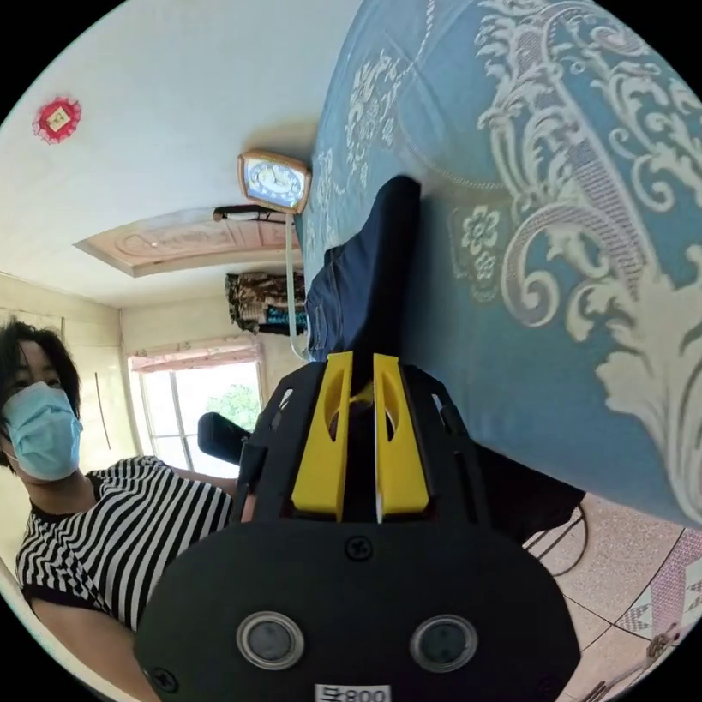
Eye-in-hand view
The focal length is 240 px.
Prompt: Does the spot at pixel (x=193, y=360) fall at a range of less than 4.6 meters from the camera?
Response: yes

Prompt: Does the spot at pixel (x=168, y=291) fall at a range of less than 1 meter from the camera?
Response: no

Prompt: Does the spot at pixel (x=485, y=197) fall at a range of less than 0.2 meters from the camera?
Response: yes

